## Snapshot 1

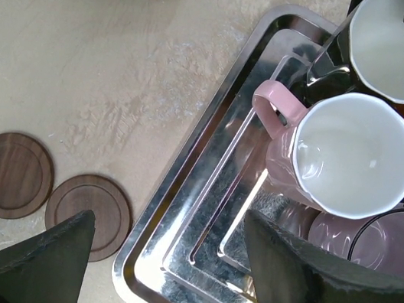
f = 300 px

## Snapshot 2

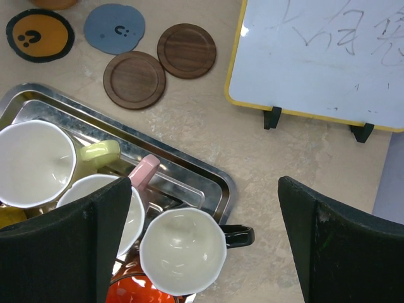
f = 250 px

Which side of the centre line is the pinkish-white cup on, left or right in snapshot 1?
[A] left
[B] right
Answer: B
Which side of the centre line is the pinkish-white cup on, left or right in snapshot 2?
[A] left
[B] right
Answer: A
